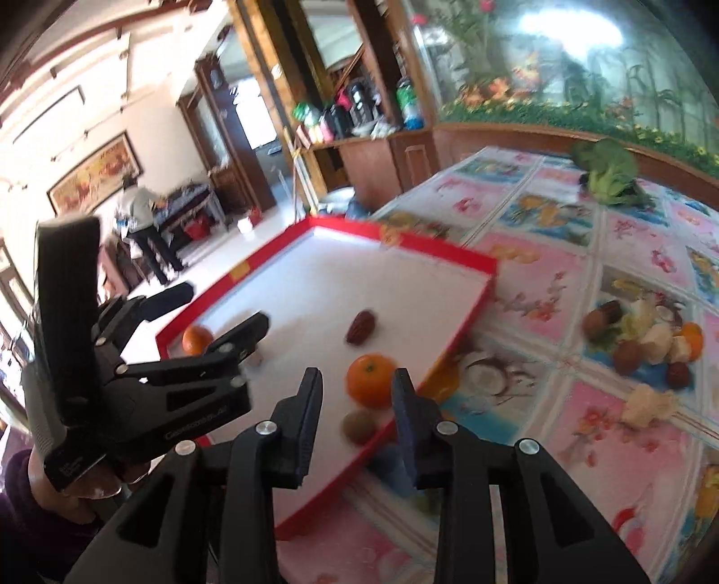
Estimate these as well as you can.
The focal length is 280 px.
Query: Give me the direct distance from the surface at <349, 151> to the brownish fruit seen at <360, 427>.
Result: 165.3 centimeters
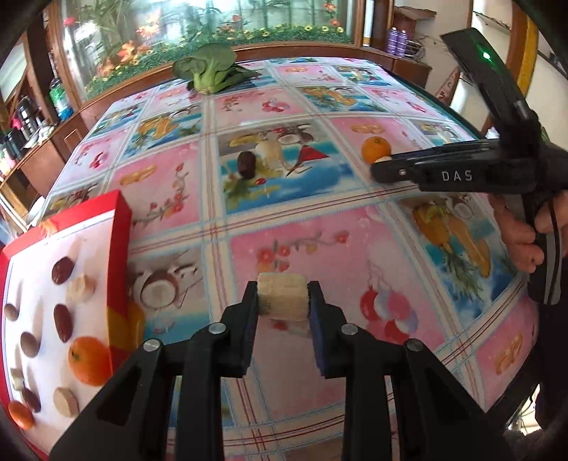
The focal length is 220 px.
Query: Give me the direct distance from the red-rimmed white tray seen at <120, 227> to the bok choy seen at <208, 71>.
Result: 31.8 centimeters
